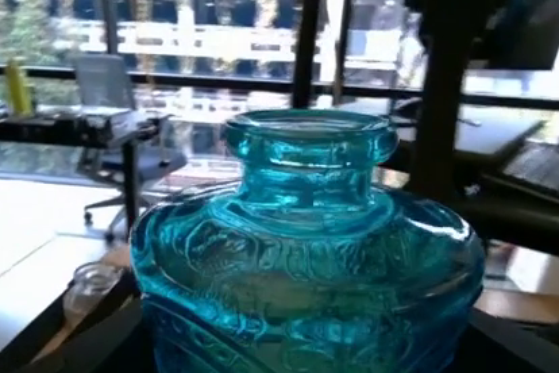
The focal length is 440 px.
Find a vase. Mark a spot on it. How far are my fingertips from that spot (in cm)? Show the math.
Where the fingertips would meet: at (292, 313), depth ~ 11.0 cm
Vase: at (309, 270), depth ~ 7.3 cm
Ahead = object depth - fingertip depth = 7.3 - 11.0 = -3.7 cm
Right of the fingertips ~ 0.0 cm
Down from the fingertips ~ -1.3 cm
Distance = sqrt(ahead**2 + right**2 + down**2) = sqrt((-3.7)**2 + 0.0**2 + (-1.3)**2) = 3.9 cm
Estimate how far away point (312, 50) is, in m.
0.905
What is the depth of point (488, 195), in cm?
74.1
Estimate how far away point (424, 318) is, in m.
0.072
